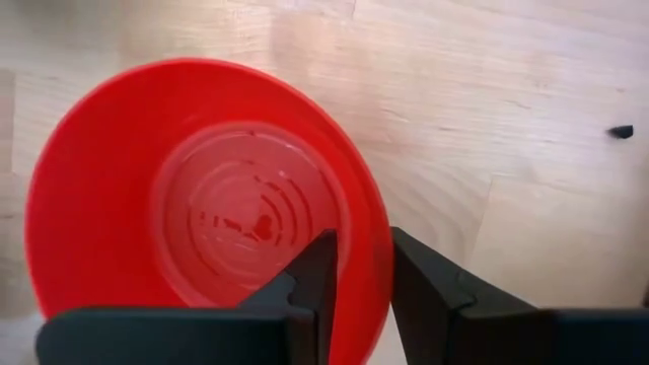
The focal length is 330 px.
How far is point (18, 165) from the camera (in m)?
0.16
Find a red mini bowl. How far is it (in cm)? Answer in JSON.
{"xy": [201, 170], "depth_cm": 12.3}
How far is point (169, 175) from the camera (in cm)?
12.3
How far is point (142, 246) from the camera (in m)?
0.12
